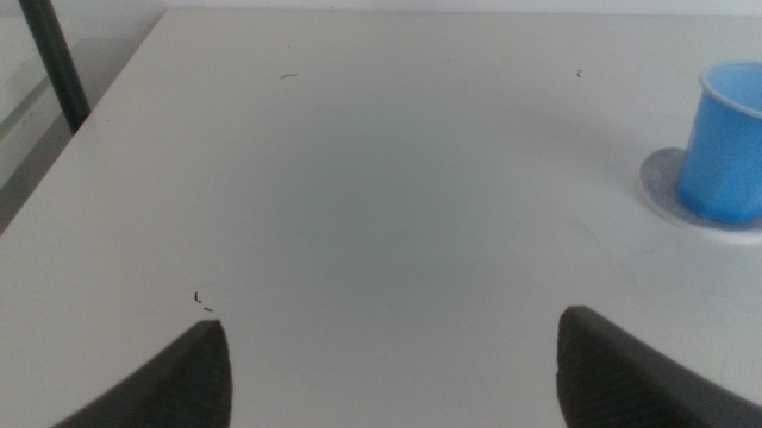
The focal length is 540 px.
| the dark post at (54, 64) distance along gripper axis | 31 centimetres |
| approach-axis distance from fingertips to the cup at (725, 146) | 19 centimetres |
| side offset from the fingertips to the dark post at (54, 64) | left: 24 centimetres |
| sideways offset of the cup at (725, 146) from fingertips | right: 19 centimetres |
